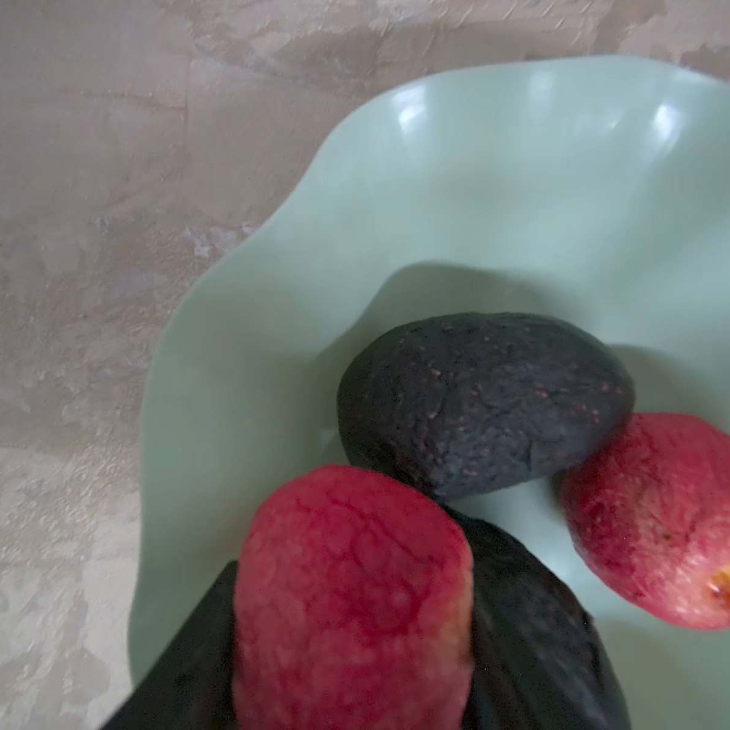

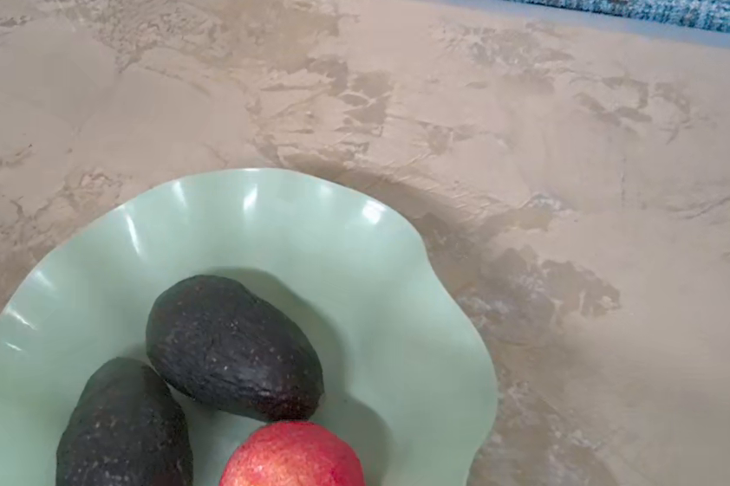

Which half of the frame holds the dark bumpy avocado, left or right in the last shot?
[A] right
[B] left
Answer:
B
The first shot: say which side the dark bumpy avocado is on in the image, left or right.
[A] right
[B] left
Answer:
A
